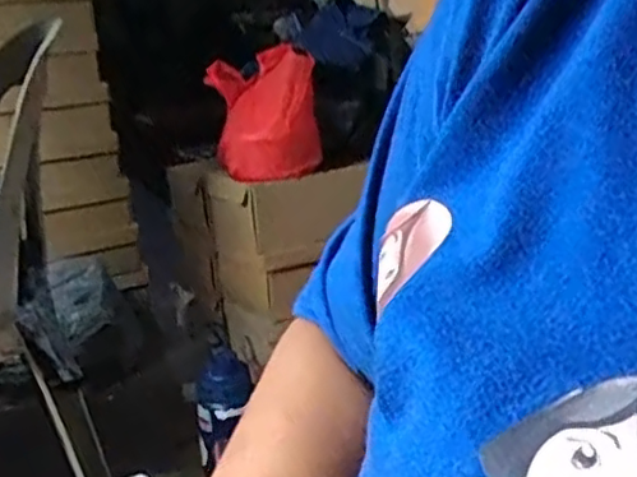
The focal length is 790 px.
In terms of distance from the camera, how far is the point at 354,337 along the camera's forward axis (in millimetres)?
318

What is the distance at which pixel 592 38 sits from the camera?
7.66 inches

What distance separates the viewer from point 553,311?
0.588ft

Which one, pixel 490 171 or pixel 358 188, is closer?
pixel 490 171

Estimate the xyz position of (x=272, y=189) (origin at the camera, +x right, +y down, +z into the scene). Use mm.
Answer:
(-66, -70, 1131)

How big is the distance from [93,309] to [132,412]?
24.6 centimetres

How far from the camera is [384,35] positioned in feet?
4.189

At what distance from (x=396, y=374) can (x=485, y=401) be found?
2.8cm

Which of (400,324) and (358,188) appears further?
(358,188)

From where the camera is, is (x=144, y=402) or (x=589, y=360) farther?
(x=144, y=402)

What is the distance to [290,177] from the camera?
45.15 inches

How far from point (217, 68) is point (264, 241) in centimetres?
27.4

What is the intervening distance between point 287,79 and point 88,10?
125.3 centimetres

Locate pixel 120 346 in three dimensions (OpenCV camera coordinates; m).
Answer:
(-0.436, 0.237, 1.741)

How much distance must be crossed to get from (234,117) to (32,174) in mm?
297

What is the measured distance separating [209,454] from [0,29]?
1.262 m

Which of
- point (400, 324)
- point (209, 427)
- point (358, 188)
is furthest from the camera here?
point (358, 188)

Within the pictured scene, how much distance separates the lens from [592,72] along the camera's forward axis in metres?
0.194

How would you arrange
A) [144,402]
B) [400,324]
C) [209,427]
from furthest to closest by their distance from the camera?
1. [144,402]
2. [209,427]
3. [400,324]

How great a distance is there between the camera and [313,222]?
1.197 m

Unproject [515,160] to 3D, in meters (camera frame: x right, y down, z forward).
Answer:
(0.051, -0.020, 0.206)

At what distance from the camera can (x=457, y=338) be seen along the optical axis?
187mm

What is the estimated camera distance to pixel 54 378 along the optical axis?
1.075 metres
